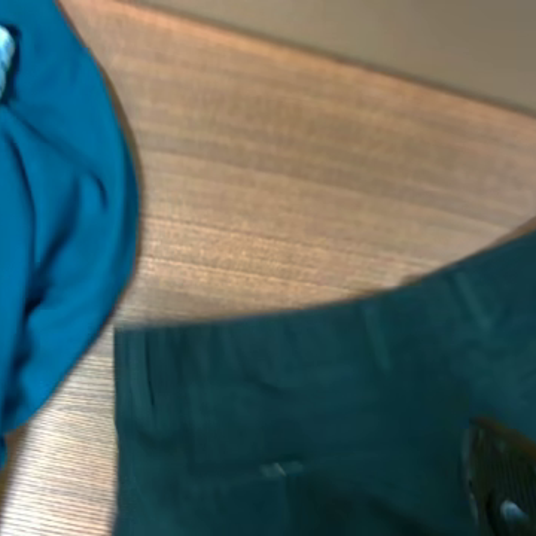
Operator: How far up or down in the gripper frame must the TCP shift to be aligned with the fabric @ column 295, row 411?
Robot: Down 0.154 m
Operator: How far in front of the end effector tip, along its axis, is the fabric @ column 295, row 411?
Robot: Approximately 0.176 m
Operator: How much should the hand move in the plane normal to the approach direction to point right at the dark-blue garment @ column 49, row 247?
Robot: Left 0.109 m, down 0.044 m
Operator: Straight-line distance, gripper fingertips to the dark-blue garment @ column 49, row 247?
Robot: Approximately 0.228 m
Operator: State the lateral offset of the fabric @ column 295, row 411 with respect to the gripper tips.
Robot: Right 0.043 m
